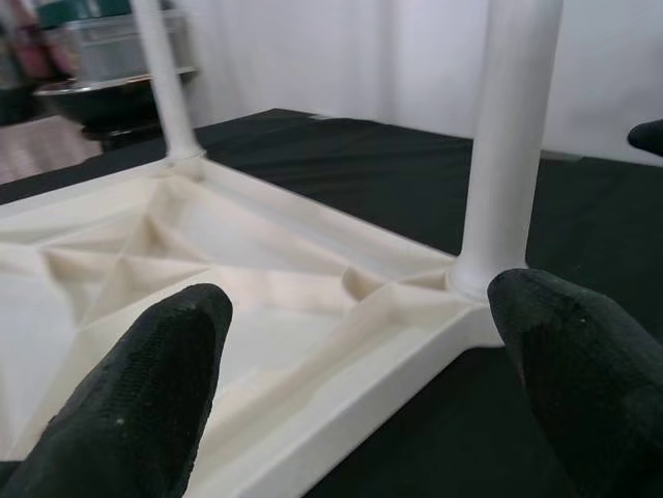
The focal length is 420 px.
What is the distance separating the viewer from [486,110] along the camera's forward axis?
0.234 meters

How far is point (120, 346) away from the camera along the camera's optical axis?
7.0 centimetres

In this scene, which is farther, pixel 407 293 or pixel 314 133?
pixel 314 133

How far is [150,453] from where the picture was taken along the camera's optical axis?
0.062 m

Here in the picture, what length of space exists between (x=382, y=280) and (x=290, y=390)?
99 millimetres

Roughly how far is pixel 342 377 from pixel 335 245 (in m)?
0.145

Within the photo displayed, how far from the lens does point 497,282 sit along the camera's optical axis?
0.098 metres

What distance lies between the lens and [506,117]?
23.0cm

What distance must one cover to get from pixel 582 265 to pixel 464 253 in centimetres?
14.9

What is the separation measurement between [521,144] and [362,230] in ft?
0.526

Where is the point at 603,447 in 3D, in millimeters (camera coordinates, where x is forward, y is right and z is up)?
(64, 40, -30)

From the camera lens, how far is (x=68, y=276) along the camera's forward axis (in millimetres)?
350

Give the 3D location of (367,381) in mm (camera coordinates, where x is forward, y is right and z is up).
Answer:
(219, 16, -70)

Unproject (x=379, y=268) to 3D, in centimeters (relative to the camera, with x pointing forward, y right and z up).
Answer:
(31.6, 3.2, -1.6)

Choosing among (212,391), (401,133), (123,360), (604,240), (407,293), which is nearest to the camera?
(123,360)

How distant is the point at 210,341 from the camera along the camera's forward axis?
0.283 feet

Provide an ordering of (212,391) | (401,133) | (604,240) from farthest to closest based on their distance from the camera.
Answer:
(401,133)
(604,240)
(212,391)

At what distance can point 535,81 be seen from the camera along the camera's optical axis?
0.220 m

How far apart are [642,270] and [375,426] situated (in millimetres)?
265

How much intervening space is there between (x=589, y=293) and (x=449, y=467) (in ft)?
0.508

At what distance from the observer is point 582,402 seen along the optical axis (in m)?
0.068

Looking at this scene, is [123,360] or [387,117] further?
[387,117]

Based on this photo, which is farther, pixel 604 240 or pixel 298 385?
pixel 604 240
